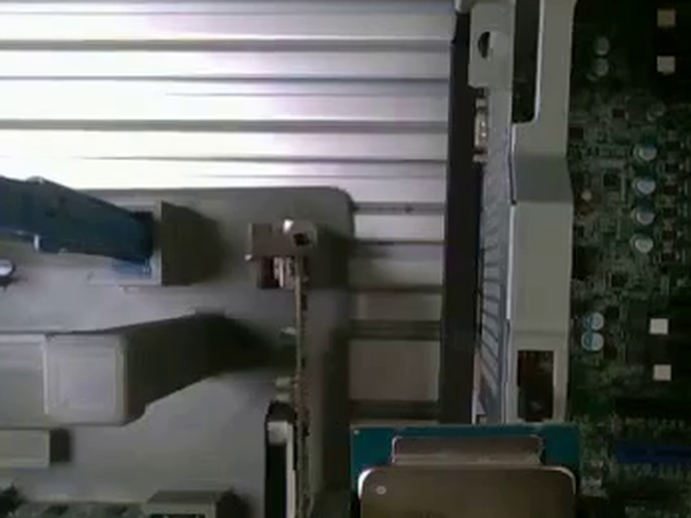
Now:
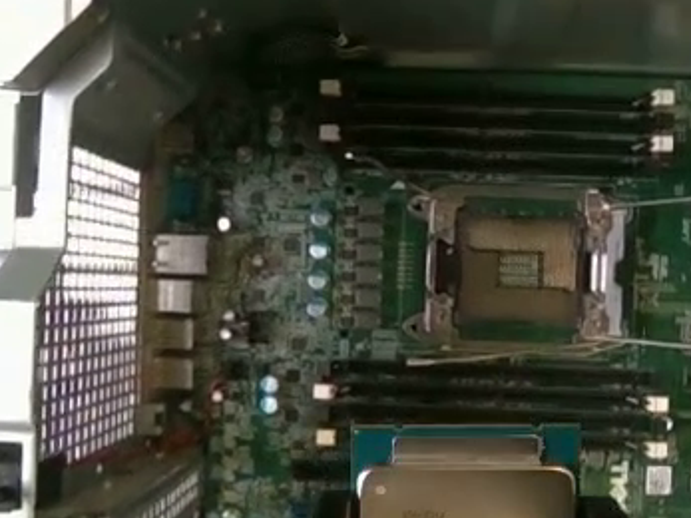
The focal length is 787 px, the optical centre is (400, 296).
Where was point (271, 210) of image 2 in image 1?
[591, 145]
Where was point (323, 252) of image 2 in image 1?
[651, 186]
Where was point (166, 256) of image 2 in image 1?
hidden
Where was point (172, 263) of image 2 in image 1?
hidden
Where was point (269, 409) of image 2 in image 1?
[595, 346]
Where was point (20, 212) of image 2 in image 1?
[517, 117]
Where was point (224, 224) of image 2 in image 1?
hidden
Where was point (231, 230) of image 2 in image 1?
hidden
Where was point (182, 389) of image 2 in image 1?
hidden
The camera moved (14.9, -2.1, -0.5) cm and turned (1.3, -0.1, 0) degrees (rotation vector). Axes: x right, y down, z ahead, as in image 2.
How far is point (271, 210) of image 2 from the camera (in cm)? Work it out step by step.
Match in image 1: (591, 145)
Lens distortion: small
Without the rotation = (591, 145) rotated by (-1.3, 0.1, 0) degrees = (592, 163)
Disparity in x = 592 - 271 = 321 px
Pixels from centre = 592 - 400 = 192 px
Depth = (focal length · move right - pixels from centre · move ahead) / disparity = (787 · 14.9 - 192 · (-0.5)) / 321 = (11726.3 - (-96)) / 321 = 11822.3 / 321 = 36.8 cm
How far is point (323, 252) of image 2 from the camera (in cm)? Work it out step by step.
Match in image 1: (651, 186)
Lens distortion: small
Without the rotation = (651, 186) rotated by (-1.3, 0.1, 0) degrees = (652, 204)
Disparity in x = 652 - 323 = 329 px
Pixels from centre = 652 - 400 = 252 px
Depth = (focal length · move right - pixels from centre · move ahead) / disparity = (787 · 14.9 - 252 · (-0.5)) / 329 = (11726.3 - (-126)) / 329 = 11852.3 / 329 = 36.0 cm
